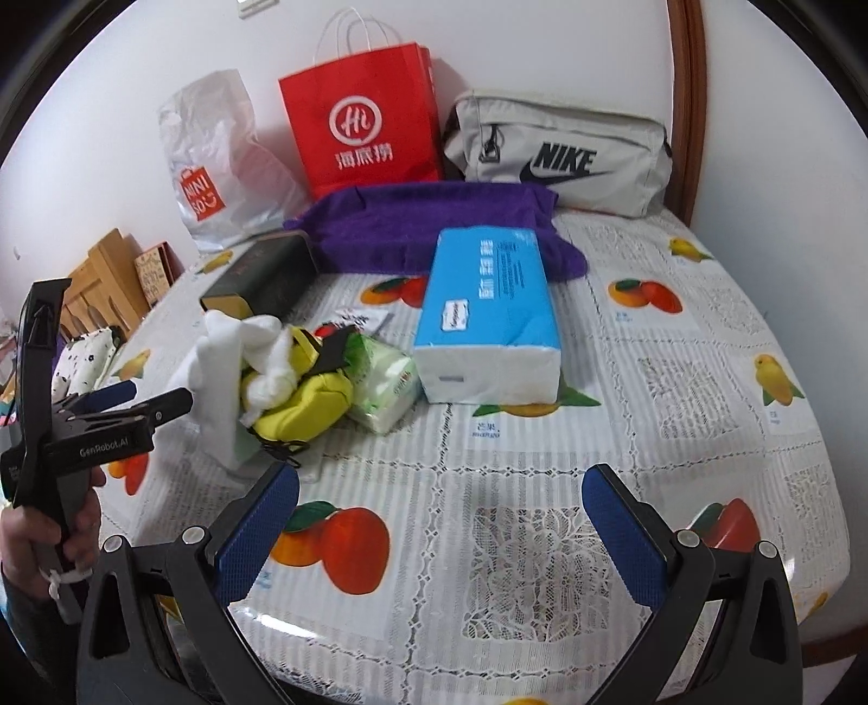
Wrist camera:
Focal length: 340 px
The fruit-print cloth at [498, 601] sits 13.8 cm from the camera.
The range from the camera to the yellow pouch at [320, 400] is 18.3 cm.
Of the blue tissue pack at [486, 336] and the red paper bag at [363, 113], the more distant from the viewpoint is the red paper bag.
